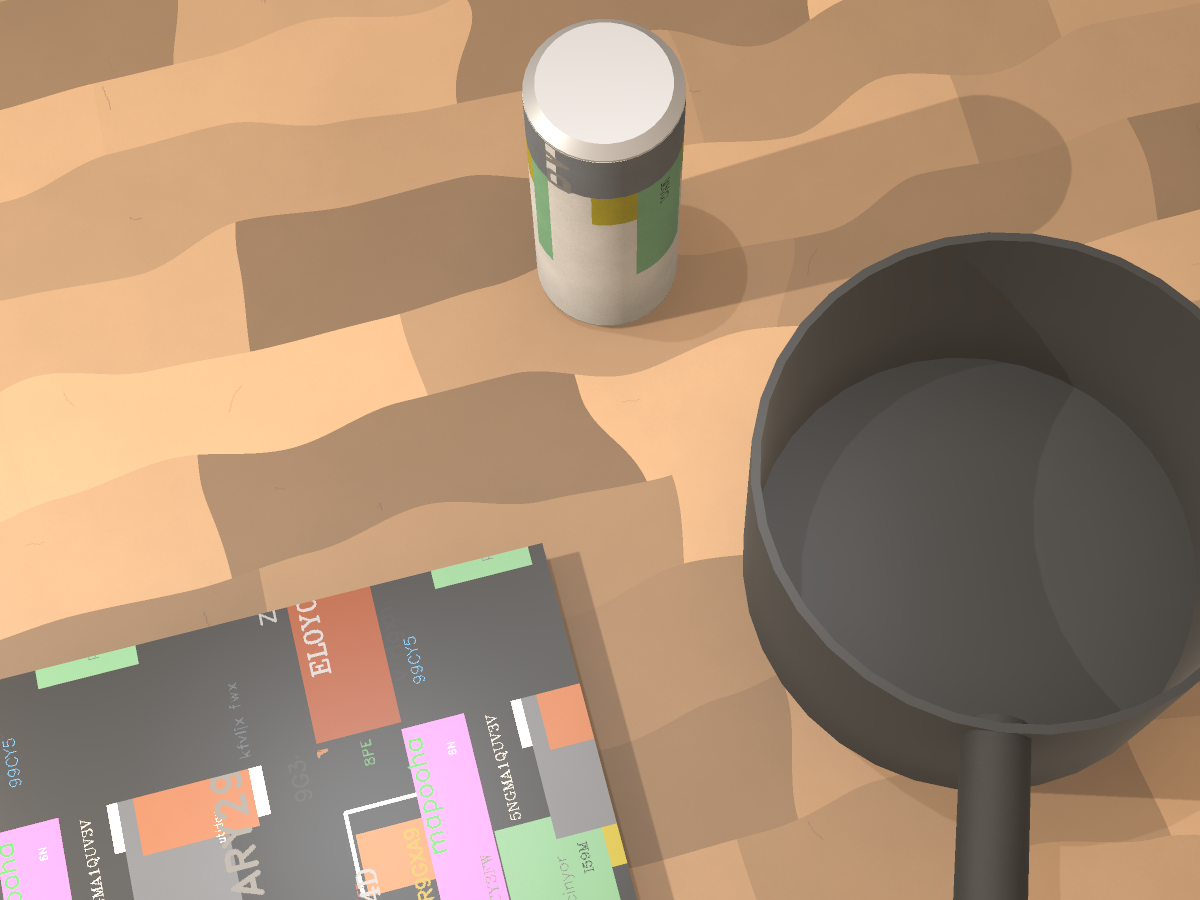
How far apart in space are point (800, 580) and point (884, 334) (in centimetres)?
9.3

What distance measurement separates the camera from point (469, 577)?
2.382 feet

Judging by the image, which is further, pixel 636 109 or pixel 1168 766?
pixel 1168 766

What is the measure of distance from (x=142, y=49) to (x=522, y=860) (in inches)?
14.25

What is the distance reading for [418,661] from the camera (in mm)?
715

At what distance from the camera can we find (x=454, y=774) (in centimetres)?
70.1

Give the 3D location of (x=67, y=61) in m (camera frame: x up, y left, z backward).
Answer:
(0.155, 0.213, -0.820)

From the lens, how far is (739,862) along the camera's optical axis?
703mm

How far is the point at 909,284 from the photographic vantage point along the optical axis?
27.56 inches

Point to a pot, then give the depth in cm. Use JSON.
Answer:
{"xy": [982, 521], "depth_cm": 74.2}

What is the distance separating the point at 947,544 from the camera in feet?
2.42

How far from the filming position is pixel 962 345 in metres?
0.76

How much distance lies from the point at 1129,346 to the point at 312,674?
0.31 meters

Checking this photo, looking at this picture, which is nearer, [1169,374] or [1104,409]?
[1169,374]

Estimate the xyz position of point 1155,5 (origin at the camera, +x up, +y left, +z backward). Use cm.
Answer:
(17.8, -22.3, -82.4)

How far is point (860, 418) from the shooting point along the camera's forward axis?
2.484 feet

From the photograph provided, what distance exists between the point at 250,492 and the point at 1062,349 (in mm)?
300

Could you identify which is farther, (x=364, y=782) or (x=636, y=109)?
(x=364, y=782)
